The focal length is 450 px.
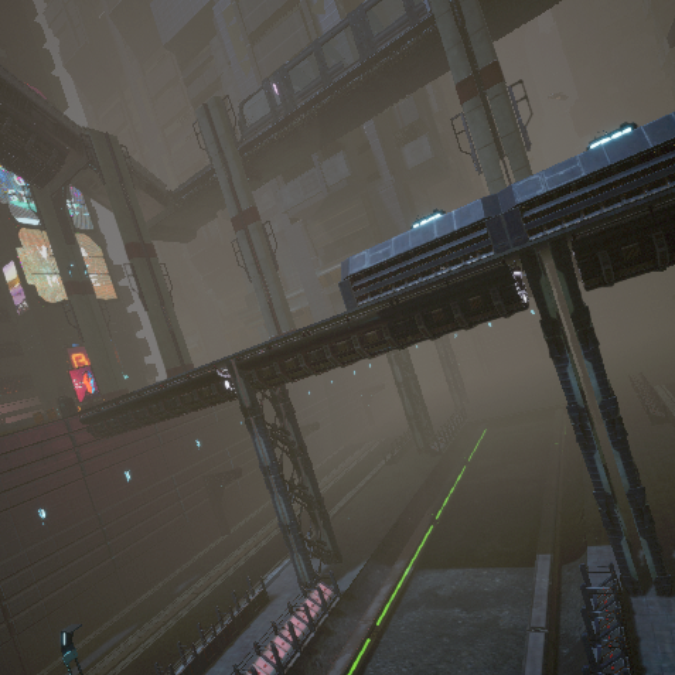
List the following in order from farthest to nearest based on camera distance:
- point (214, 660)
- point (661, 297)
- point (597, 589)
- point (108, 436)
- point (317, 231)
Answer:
point (661, 297) → point (317, 231) → point (108, 436) → point (214, 660) → point (597, 589)

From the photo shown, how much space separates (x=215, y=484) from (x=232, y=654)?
15780mm

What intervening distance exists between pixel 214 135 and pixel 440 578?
31.1 metres

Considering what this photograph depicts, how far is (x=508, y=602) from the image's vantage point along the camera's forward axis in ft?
59.7

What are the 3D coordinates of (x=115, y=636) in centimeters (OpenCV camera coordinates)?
(-1191, 1598, 2224)

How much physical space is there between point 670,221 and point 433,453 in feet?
89.3

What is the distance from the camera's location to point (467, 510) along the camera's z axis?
91.8 feet

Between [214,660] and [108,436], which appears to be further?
[108,436]

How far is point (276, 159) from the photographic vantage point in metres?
35.6

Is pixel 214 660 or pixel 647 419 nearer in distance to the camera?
pixel 214 660

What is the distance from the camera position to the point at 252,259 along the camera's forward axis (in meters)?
32.4

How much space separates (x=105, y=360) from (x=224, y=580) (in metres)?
19.6

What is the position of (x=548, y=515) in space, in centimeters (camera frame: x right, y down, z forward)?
(1052, 906, 2293)

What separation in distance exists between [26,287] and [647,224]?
41570 mm

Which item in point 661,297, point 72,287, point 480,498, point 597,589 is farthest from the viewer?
point 661,297

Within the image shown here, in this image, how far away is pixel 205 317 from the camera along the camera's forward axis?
6911 centimetres

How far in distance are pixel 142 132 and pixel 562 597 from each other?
7797cm

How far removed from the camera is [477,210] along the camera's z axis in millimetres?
15455

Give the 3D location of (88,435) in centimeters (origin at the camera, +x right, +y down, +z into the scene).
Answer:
(-1555, 612, 2675)

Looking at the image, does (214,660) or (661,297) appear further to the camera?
(661,297)

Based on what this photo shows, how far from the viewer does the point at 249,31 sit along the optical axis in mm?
45964

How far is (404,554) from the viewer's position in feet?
76.0

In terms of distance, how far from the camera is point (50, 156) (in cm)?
3005
